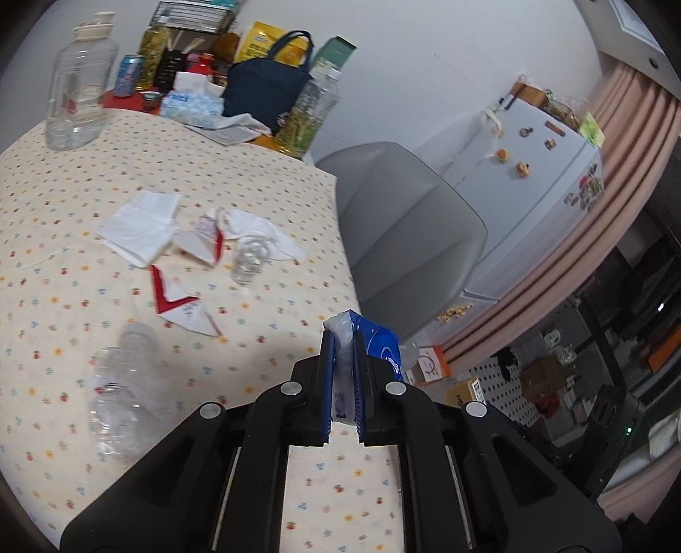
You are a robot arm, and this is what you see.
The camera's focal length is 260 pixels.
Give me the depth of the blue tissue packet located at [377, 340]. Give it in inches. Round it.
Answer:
It's about 5 in away.
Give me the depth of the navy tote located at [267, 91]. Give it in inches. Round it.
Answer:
It's about 20 in away.
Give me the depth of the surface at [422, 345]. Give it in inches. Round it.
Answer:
It's about 54 in away.
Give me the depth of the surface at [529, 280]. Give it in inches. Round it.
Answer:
It's about 44 in away.
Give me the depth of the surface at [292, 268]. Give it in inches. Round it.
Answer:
It's about 13 in away.
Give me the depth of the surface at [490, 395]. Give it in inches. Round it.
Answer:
It's about 64 in away.
